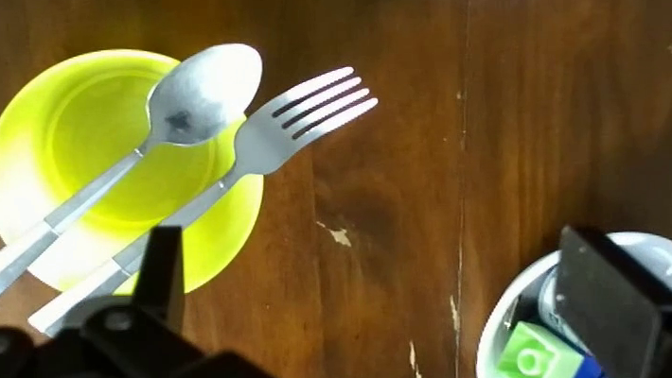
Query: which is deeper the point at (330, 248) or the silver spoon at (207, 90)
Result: point at (330, 248)
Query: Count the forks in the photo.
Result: There is one fork.
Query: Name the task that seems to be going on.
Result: Handling tableware on a table
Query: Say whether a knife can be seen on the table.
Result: No, there isn't one.
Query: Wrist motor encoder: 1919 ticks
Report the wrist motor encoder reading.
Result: 1919 ticks
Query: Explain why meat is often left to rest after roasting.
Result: Resting lets the juices settle back through the meat so it stays moist when cut.
